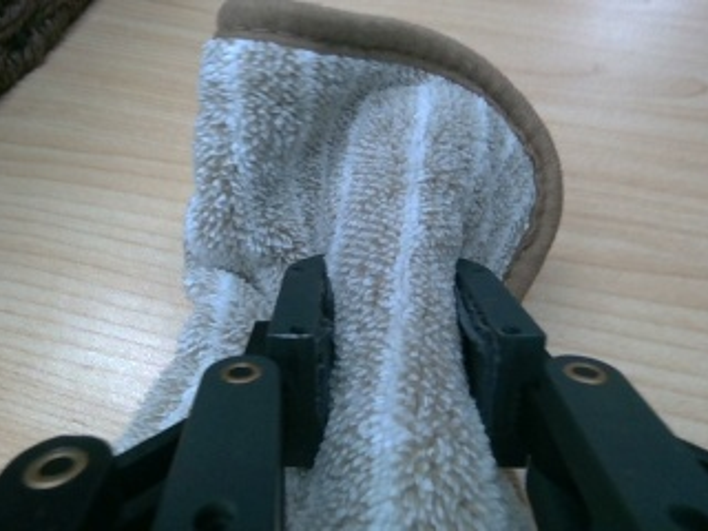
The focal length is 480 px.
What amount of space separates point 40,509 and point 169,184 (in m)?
0.14

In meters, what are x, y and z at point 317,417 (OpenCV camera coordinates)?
(-0.006, 0.023, 0.073)

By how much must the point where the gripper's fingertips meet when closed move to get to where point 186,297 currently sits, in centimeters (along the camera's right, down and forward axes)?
(-5.7, 0.3, 3.2)

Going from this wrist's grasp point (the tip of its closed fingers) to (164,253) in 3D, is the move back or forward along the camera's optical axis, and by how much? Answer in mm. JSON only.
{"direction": "forward", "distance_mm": 41}

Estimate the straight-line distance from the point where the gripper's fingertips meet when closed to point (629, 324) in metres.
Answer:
0.08

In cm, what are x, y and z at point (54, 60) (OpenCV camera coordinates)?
(-13.0, -8.8, 20.3)

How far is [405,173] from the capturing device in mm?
94

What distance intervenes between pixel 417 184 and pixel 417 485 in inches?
2.11

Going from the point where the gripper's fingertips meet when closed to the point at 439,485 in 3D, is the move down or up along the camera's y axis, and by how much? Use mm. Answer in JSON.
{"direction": "down", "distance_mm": 24}

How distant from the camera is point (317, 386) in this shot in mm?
74

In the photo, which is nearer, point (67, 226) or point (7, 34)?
point (67, 226)

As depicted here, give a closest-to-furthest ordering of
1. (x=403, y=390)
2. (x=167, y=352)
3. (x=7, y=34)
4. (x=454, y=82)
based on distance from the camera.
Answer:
(x=403, y=390) → (x=454, y=82) → (x=167, y=352) → (x=7, y=34)

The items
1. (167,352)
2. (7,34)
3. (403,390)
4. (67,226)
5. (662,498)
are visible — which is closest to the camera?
(662,498)

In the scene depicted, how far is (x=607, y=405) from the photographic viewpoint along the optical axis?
0.06 metres

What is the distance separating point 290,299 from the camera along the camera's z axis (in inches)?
3.29

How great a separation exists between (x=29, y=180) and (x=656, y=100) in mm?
243

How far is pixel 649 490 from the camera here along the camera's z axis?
50 mm

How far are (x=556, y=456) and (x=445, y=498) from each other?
0.051ft

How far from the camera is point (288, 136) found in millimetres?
94

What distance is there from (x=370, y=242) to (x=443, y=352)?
2.5 centimetres

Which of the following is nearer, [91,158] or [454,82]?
[454,82]

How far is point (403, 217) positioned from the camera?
9.1 centimetres

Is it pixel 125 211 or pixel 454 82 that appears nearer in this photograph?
pixel 454 82

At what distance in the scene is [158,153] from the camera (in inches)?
6.92

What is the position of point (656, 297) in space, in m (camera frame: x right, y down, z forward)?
(0.093, 0.010, 0.150)

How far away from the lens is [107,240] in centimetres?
15.5
